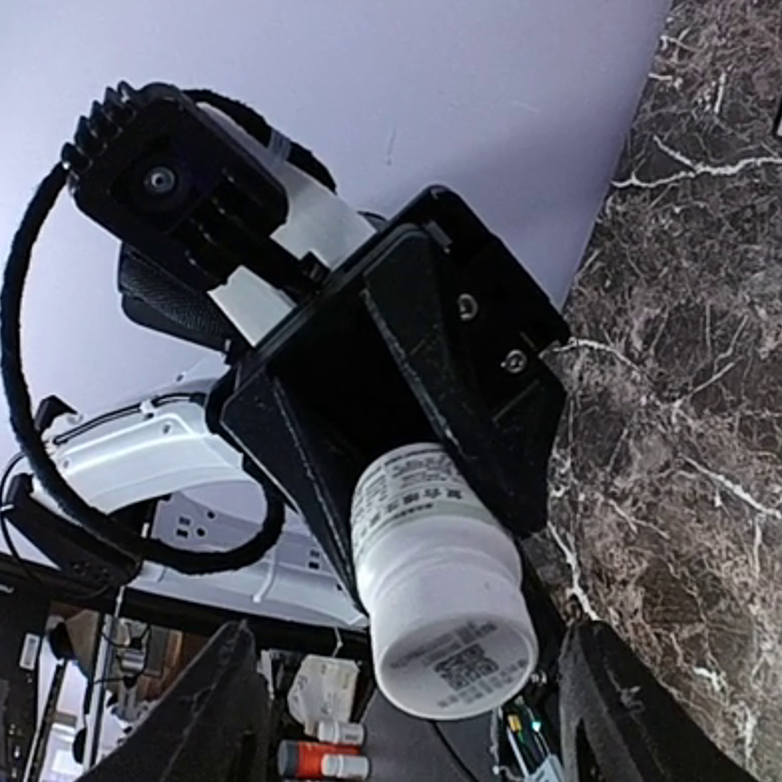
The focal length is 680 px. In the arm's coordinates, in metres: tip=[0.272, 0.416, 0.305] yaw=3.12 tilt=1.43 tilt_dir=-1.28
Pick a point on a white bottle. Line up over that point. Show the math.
White bottle: at (437, 565)
Going straight down, the gripper lands at: (414, 655)
Error right in the picture ≈ 0.004 m
Error up in the picture ≈ 0.014 m
Picture right, in the arm's axes = (cos(yaw), sin(yaw)) = (cos(3.12), sin(3.12)) = (-1.000, 0.022)
Picture up, in the arm's axes = (-sin(yaw), cos(yaw)) = (-0.022, -1.000)
Move = error right × picture right + error up × picture up = 0.004 × (-1.000, 0.022) + 0.014 × (-0.022, -1.000) = (-0.004, -0.014) m
Goal = tip + move = (0.272, 0.416) + (-0.004, -0.014) = (0.268, 0.402) m
Length of the move = √((-0.004)² + (-0.014)²) = 0.015 m
Already lined up (within 0.02 m)? 0.015 < 0.02, so yes
